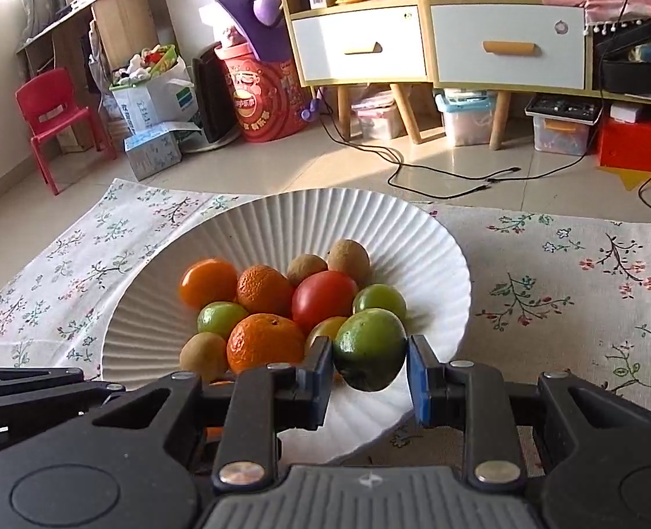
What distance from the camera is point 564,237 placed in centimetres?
25.8

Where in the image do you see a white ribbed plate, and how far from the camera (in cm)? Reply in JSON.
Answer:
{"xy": [418, 252], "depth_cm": 24.0}

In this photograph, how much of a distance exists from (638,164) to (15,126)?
276.4cm

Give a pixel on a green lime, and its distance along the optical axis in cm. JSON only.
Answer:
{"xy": [369, 356], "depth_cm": 13.8}

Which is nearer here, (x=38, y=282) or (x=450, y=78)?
(x=38, y=282)

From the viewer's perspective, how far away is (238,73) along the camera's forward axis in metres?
1.24

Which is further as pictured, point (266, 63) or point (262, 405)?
point (266, 63)

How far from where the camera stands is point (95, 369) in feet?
0.89

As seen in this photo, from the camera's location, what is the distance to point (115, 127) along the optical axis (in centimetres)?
167.5

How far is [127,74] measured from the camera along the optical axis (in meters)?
1.37

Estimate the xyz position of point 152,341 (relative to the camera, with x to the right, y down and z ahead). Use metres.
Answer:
(-0.102, 0.046, 0.239)

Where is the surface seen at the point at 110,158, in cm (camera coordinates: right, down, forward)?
(-96.3, -45.2, 171.4)

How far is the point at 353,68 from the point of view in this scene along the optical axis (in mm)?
1050

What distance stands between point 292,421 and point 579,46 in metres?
0.98

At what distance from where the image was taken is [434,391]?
9.9cm

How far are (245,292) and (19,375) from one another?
132 mm

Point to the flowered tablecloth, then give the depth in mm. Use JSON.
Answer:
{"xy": [634, 304], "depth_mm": 202}

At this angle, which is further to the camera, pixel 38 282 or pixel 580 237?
pixel 38 282

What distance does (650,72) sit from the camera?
660 mm

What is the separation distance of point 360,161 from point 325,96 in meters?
0.28
